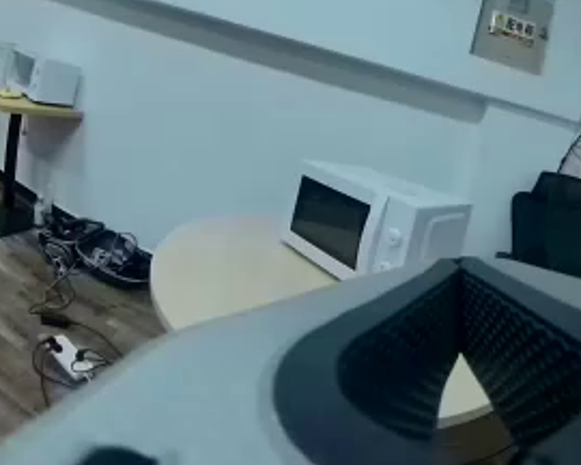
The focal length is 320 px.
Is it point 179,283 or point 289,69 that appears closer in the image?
point 179,283

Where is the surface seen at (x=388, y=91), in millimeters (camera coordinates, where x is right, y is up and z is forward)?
(491, 748, 1609)

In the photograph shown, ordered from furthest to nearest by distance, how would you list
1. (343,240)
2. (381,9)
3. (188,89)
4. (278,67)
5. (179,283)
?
(188,89) > (278,67) > (381,9) > (343,240) > (179,283)

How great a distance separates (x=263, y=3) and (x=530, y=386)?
190.0 cm

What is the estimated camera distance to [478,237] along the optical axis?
1.635 m

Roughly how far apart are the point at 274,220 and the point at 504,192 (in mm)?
1218

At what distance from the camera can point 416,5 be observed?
130.9 cm

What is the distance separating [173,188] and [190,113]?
44.3 cm

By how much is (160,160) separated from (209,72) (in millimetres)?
590

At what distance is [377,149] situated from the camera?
1.711 metres

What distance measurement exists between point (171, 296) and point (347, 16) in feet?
4.831

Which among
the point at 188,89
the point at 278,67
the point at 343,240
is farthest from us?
the point at 188,89

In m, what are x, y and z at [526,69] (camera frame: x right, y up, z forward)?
(1.210, 0.818, 1.254)

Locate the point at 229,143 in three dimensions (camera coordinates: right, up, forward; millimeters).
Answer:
(-359, 476, 1914)

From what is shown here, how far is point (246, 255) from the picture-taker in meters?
0.935

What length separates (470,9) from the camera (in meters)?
1.233

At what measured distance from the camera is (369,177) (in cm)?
89.7

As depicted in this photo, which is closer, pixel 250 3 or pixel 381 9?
pixel 381 9

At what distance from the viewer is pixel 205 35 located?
5.904ft

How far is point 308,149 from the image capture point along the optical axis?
180.7cm

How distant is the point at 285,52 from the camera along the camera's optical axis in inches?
67.06

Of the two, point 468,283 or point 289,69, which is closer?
point 468,283

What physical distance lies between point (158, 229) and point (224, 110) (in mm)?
823
